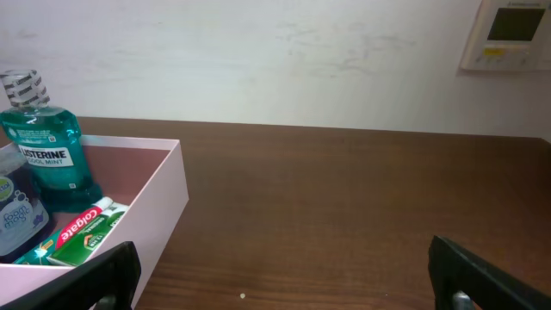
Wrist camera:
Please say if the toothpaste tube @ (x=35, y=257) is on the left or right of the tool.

left

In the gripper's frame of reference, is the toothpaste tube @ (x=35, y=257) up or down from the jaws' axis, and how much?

down by 5.2 in

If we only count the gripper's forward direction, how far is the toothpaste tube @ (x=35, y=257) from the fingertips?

about 5.1 in

